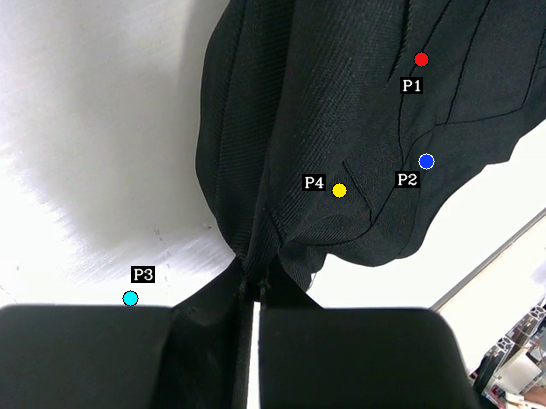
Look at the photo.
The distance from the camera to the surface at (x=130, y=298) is 14.7 cm.
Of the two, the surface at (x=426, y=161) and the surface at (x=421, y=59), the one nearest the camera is the surface at (x=421, y=59).
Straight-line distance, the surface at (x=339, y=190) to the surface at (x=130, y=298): 11.1 cm.
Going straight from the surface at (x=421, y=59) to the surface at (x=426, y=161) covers 7.0 cm.
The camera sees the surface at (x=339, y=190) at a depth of 17.1 cm.
